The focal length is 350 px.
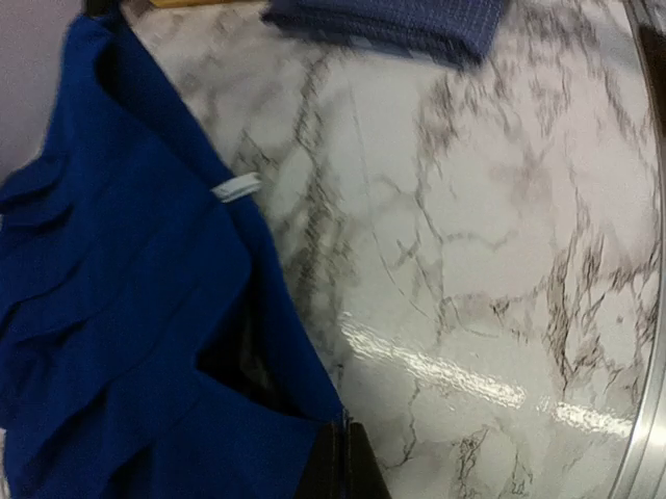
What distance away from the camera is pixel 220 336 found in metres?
0.191

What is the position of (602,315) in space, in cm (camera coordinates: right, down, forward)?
(17.9, 4.0, 19.2)

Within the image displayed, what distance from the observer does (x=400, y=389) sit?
0.201 metres

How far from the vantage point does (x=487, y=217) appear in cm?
22.6

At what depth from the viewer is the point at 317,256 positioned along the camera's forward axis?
0.236 meters

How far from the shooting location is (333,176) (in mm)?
254

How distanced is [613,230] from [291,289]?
24.2 cm

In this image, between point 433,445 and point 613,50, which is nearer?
point 433,445

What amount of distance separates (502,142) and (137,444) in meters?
0.330

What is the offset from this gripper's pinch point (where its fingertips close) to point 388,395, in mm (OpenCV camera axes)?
(29, 31, 108)

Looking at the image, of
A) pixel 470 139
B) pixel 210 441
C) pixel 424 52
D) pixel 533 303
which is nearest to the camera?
pixel 210 441

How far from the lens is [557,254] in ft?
0.690

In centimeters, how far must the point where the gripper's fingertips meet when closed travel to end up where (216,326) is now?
11.7

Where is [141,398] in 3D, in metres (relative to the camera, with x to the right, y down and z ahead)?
(-0.117, 0.084, 0.173)

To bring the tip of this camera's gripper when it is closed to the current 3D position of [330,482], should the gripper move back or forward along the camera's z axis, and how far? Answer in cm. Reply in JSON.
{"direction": "back", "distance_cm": 2.9}

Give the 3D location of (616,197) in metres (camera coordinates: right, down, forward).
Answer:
(0.218, -0.047, 0.215)

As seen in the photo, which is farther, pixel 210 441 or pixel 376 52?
pixel 376 52

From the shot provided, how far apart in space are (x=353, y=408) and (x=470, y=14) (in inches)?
13.01

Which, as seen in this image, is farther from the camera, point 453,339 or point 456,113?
point 456,113

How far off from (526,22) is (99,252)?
447mm

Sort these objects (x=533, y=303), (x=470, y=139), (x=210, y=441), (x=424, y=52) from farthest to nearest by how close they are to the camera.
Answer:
(x=424, y=52) → (x=470, y=139) → (x=533, y=303) → (x=210, y=441)

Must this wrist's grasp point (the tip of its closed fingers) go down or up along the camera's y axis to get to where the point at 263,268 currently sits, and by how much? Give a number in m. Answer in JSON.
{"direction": "up", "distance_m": 0.046}

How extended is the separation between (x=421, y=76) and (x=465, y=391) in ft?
0.833

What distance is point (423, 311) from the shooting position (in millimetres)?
214

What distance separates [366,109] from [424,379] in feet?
0.687

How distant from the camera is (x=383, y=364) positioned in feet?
0.680

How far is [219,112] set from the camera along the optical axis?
297 millimetres
